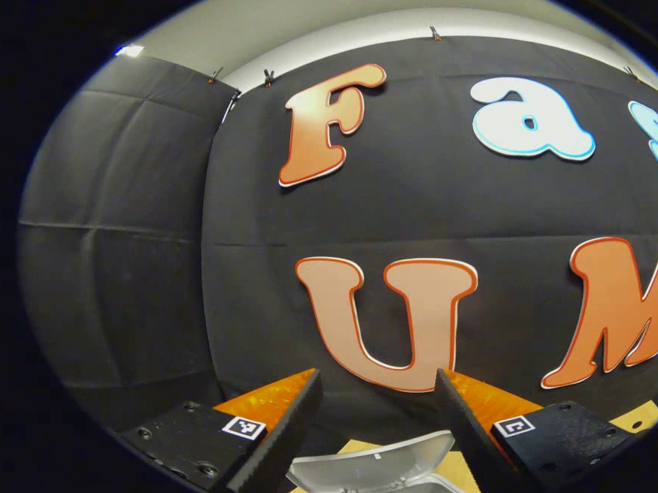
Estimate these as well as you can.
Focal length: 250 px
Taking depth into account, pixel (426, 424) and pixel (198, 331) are 653 mm apart.
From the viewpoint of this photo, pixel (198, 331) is 571 mm away.
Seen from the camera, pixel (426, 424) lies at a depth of 387 mm.
